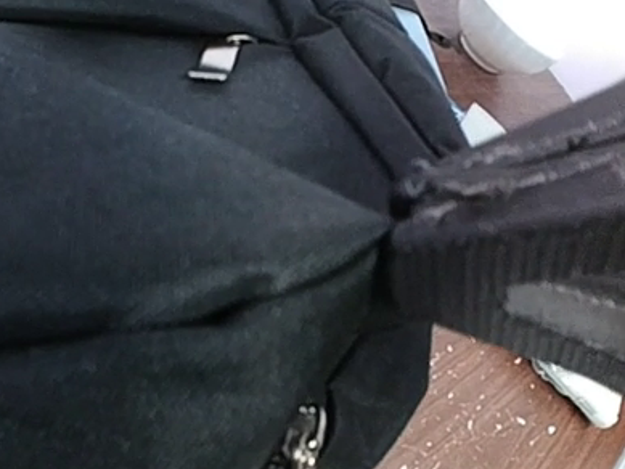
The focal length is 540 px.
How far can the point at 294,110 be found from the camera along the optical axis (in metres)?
0.119

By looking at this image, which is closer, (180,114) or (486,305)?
(486,305)

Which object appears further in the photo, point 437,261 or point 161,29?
point 161,29

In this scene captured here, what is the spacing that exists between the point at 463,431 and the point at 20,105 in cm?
28.0

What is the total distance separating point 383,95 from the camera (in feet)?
0.409

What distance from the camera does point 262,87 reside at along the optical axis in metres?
0.121

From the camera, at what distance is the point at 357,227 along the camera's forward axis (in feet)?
0.213

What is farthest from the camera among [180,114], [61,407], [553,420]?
[553,420]

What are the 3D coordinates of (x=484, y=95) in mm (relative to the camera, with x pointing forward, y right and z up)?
(487, 164, 132)

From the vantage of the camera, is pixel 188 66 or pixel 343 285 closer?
pixel 343 285

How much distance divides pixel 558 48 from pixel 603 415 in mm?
353

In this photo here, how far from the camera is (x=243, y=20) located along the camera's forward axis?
134 mm

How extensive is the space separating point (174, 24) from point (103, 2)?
0.061 feet

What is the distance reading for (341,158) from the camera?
11.2cm

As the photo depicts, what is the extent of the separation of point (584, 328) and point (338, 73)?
0.281 ft

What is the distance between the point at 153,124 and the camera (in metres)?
0.069

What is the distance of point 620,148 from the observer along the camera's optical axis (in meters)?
0.054

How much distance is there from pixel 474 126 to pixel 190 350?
1.218 ft

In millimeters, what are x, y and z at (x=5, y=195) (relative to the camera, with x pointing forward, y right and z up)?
(59, -37, 5)

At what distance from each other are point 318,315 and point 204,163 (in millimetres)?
23

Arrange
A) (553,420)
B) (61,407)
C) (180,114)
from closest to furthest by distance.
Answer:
(61,407) → (180,114) → (553,420)

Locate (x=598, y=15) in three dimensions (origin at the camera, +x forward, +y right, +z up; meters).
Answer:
(0.616, 0.384, 0.291)

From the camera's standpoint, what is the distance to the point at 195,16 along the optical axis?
5.02 inches
